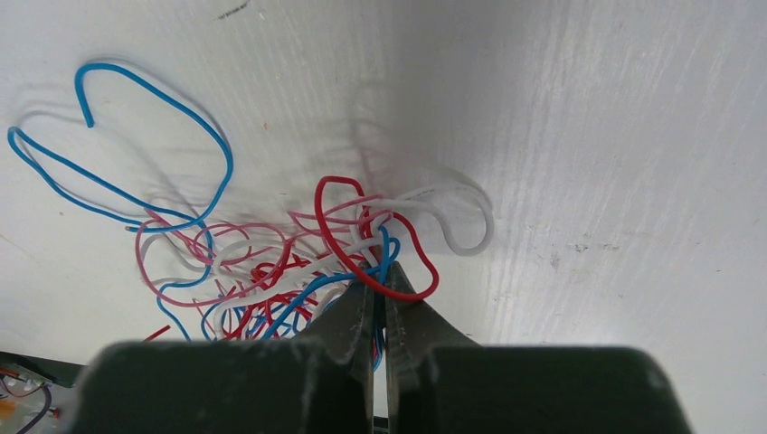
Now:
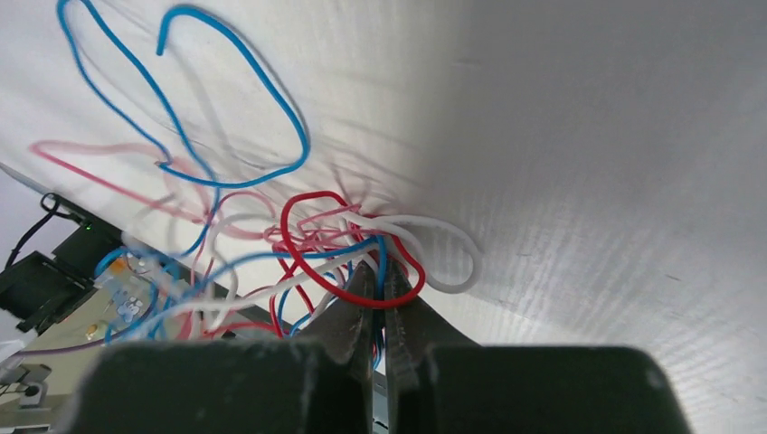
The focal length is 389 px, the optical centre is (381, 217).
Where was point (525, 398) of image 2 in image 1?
on the gripper
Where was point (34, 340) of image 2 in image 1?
out of view
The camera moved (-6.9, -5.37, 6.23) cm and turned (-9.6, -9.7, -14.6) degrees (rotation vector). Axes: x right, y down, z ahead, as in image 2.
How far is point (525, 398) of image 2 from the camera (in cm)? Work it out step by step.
Same point in image 1: it moves with the camera, so can't triangulate
Estimated depth ~ 2.9 cm
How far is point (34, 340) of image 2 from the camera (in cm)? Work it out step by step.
Same point in image 1: out of view, so can't triangulate
Estimated depth ~ 49.2 cm
